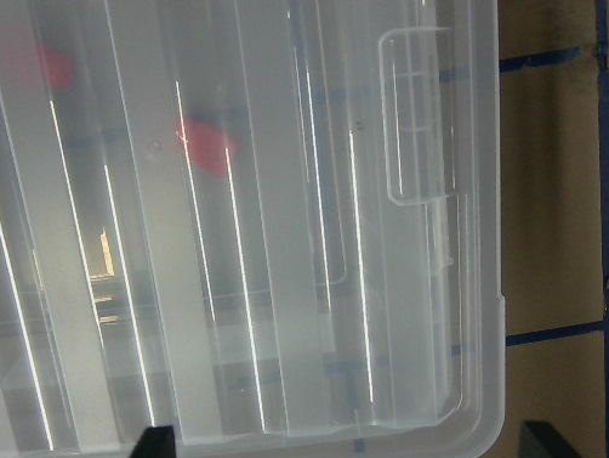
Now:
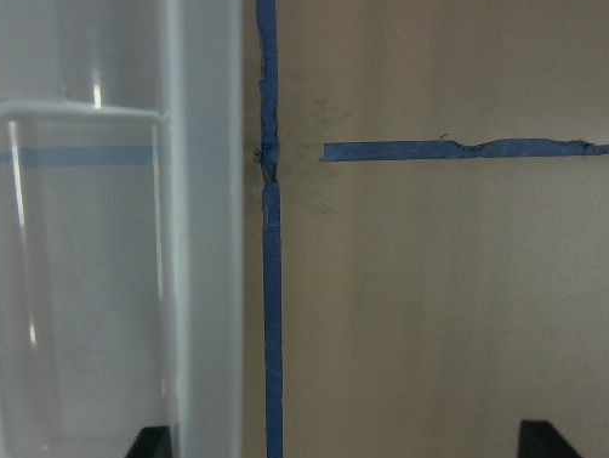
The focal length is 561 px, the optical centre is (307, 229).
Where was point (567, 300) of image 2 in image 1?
out of view
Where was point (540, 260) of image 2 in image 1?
out of view
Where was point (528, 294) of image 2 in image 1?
out of view
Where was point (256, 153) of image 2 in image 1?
[593, 51]
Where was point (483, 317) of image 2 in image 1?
out of view
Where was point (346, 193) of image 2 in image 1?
out of view
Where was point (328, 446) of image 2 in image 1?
out of view
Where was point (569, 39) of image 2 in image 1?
out of view
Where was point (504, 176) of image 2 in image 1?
out of view
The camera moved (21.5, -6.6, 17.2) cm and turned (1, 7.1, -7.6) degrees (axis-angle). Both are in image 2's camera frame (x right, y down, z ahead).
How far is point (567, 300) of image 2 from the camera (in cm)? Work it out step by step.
In image 1: out of view, so can't triangulate
Depth by eye ≈ 34.3 cm
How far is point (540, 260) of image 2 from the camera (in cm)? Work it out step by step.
In image 1: out of view, so can't triangulate
Depth by eye ≈ 33.5 cm
